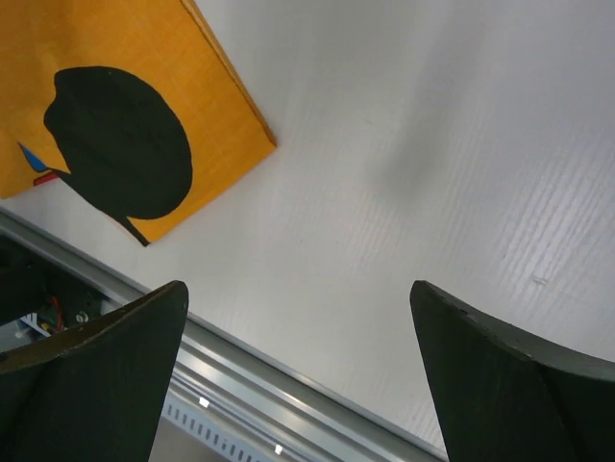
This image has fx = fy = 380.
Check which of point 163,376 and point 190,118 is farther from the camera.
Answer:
point 190,118
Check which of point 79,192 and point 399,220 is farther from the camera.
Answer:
point 79,192
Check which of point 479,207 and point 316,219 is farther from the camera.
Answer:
point 316,219
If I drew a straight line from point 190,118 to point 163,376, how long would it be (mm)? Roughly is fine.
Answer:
253mm
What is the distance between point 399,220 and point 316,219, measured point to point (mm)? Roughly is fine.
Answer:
66mm
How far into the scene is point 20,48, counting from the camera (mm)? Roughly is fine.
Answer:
357mm
